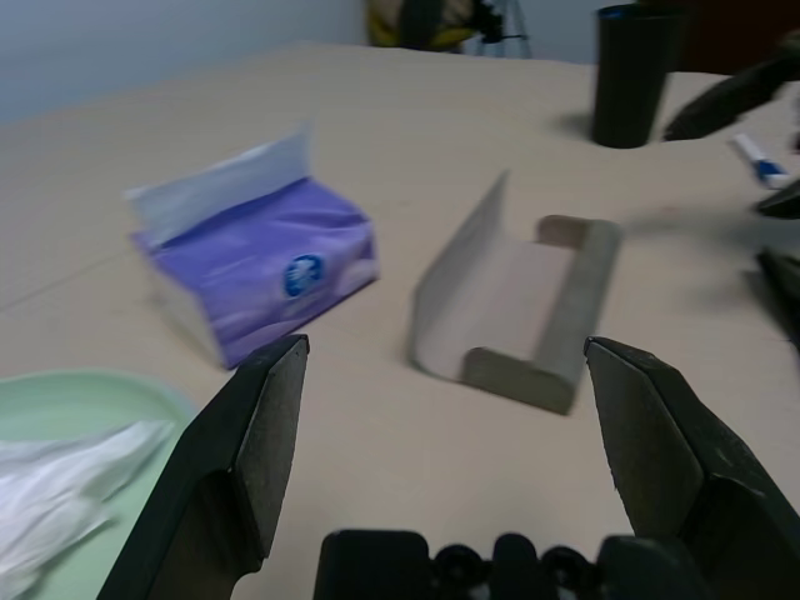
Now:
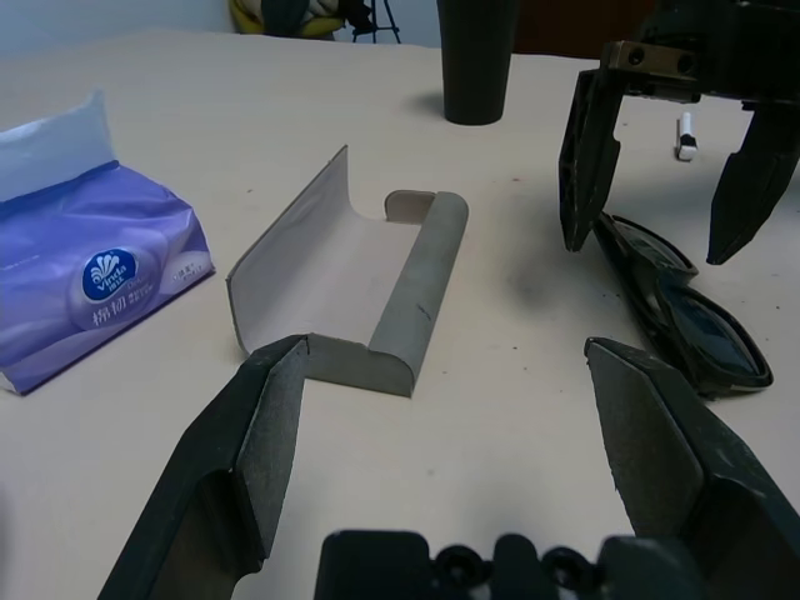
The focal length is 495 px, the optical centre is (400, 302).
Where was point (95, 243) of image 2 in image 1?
[293, 248]
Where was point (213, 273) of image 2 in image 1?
[376, 279]
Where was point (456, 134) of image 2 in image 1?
[603, 156]
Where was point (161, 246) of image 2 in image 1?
[343, 254]
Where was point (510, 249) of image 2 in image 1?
[664, 280]
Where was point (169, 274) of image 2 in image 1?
[343, 278]
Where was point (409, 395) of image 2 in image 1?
[566, 414]
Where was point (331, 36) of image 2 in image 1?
[461, 46]
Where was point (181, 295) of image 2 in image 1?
[350, 297]
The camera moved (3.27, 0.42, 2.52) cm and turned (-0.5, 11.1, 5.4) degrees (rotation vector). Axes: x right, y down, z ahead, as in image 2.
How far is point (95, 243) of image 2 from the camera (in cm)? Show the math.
In image 1: (293, 248)
Lens distortion: small
With the camera's turn undone = (293, 248) rotated by (0.5, -11.1, -5.4) degrees = (182, 256)
Shift in x = 182 − 95 = 87 px
Pixels from centre = 182 − 400 = -218 px
Depth = (focal length × move right − pixels from centre × move ahead) / shift = (495 × 3.27 − (-218) × 2.52) / 87 = (1618.65 − (-549.36)) / 87 = 2168.01 / 87 = 24.9 cm
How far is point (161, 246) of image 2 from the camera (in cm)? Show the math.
In image 1: (343, 254)
Lens distortion: small
With the camera's turn undone = (343, 254) rotated by (0.5, -11.1, -5.4) degrees = (238, 258)
Shift in x = 238 − 161 = 77 px
Pixels from centre = 238 − 400 = -162 px
Depth = (focal length × move right − pixels from centre × move ahead) / shift = (495 × 3.27 − (-162) × 2.52) / 77 = (1618.65 − (-408.24)) / 77 = 2026.89 / 77 = 26.3 cm
